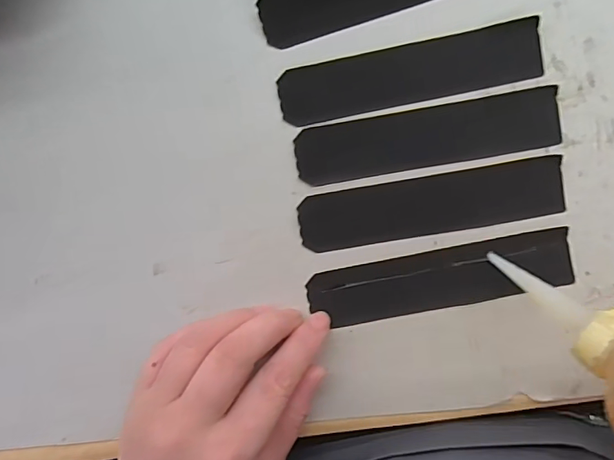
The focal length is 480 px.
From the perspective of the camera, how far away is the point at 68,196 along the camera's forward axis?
37.7cm

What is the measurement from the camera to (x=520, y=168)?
0.858 ft

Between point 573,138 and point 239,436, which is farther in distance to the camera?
point 573,138

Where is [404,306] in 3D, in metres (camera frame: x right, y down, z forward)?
(0.054, 0.042, 0.266)

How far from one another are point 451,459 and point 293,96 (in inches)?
8.25

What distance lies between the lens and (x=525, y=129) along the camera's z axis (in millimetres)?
259

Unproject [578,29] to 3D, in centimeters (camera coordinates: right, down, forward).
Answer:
(14.4, -10.7, 25.7)

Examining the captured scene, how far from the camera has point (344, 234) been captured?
0.877 ft

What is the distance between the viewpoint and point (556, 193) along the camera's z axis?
0.846 feet

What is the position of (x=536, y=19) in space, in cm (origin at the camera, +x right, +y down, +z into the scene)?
(12.0, -11.0, 25.2)

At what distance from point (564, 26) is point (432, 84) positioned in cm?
7.3

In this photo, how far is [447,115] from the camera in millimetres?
265

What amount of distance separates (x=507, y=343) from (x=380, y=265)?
0.079 meters

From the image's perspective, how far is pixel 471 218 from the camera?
0.875ft

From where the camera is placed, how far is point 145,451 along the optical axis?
224 mm

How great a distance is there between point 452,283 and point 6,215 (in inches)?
13.14

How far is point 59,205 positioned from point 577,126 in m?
0.365

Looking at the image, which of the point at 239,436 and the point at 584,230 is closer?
the point at 239,436

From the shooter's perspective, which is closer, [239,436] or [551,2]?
[239,436]

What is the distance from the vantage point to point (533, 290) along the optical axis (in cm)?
23.5

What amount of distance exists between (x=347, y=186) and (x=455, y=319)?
9.5cm
